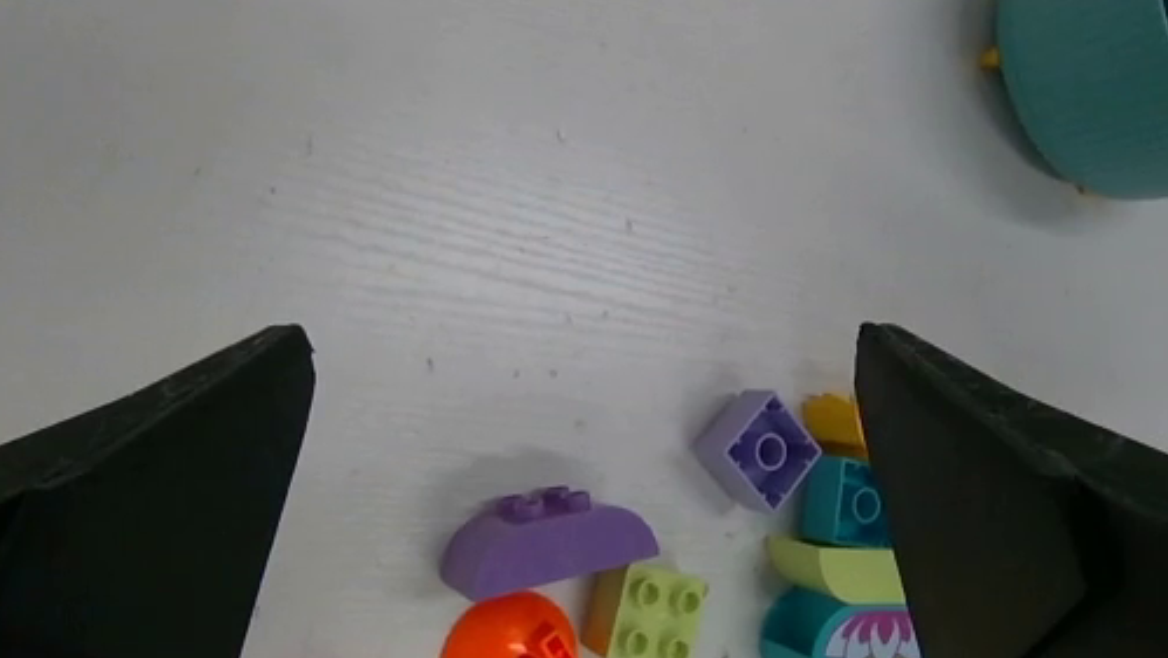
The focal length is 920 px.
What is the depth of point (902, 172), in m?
0.407
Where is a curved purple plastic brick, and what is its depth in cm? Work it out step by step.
Pixel: (551, 535)
Endpoints: (443, 560), (636, 513)
Apparent span = sqrt((636 - 443)^2 + (560 - 513)^2) = 199 px
Actual span: about 6.3 cm
Distance = focal length * actual span / apparent span = 920 * 6.3 / 199 = 29.1 cm
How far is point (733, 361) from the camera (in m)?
0.355
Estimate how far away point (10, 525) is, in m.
0.077
